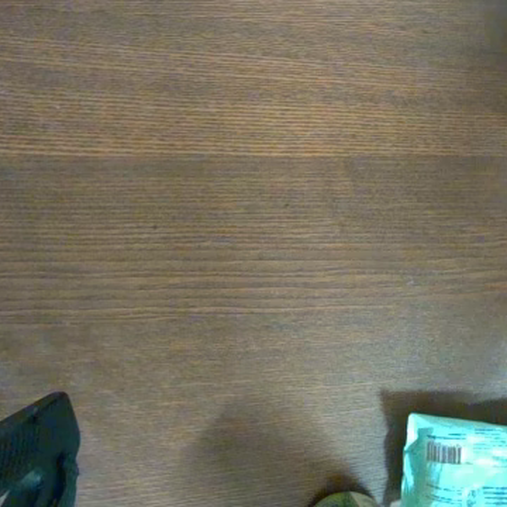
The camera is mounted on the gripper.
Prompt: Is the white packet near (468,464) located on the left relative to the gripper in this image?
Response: no

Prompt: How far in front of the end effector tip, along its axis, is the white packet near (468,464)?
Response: 5.6 in from the fingertips.

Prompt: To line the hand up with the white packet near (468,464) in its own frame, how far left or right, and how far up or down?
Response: It's 4.3 in right and 7.4 in down in the gripper's frame.

